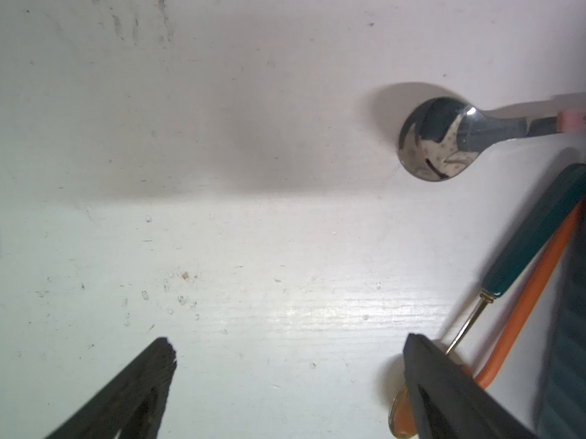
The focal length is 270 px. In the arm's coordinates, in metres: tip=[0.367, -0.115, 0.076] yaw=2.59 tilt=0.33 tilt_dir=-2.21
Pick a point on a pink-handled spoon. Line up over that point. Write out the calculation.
Pink-handled spoon: pixel (437, 138)
Where the gripper would land: (290, 270)
Error right in the image ≈ 0.069 m
Error up in the image ≈ 0.072 m
Image right, in the arm's axes = (cos(yaw), sin(yaw)) = (cos(2.59), sin(2.59)) = (-0.852, 0.524)
Image up, in the arm's axes = (-sin(yaw), cos(yaw)) = (-0.524, -0.852)
Move = error right × image right + error up × image up = 0.069 × (-0.852, 0.524) + 0.072 × (-0.524, -0.852) = (-0.097, -0.025) m
Target = tip + move = (0.367, -0.115) + (-0.097, -0.025) = (0.270, -0.140) m
Distance to move = √((-0.097)² + (-0.025)²) = 0.100 m
Lined up before moving (within 0.02 m)? 0.100 ≥ 0.02, so no
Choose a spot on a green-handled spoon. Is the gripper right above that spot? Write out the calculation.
Green-handled spoon: pixel (533, 231)
Where the gripper would land: (290, 270)
Error right in the image ≈ 0.139 m
Error up in the image ≈ 0.024 m
Image right, in the arm's axes = (cos(yaw), sin(yaw)) = (cos(2.59), sin(2.59)) = (-0.852, 0.524)
Image up, in the arm's axes = (-sin(yaw), cos(yaw)) = (-0.524, -0.852)
Move = error right × image right + error up × image up = 0.139 × (-0.852, 0.524) + 0.024 × (-0.524, -0.852) = (-0.131, 0.052) m
Target = tip + move = (0.367, -0.115) + (-0.131, 0.052) = (0.236, -0.063) m
Distance to move = √((-0.131)² + 0.052²) = 0.141 m
Lined up (within 0.02 m)? 0.141 ≥ 0.02, so no
